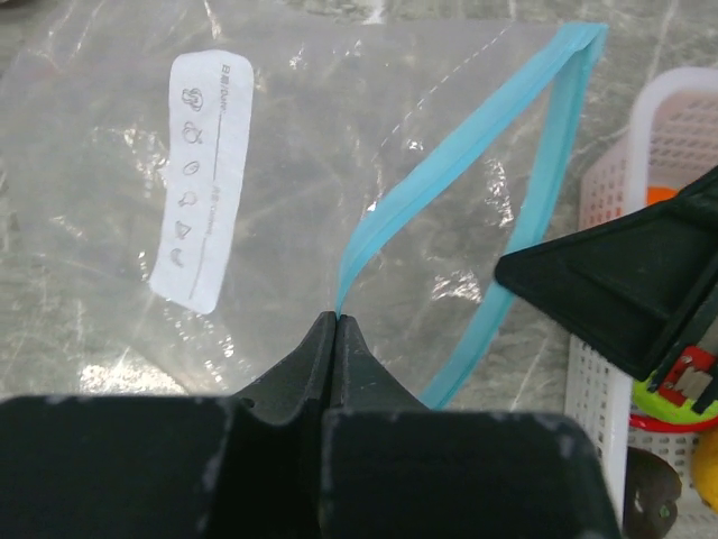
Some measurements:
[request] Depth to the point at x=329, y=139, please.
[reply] 33.3 centimeters.
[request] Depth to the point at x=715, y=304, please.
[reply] 13.7 centimeters.
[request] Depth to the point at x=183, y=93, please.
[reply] 31.1 centimeters.
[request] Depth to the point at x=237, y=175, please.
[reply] 32.3 centimeters.
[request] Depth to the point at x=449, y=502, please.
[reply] 2.9 centimeters.
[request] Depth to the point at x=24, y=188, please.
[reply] 30.2 centimeters.
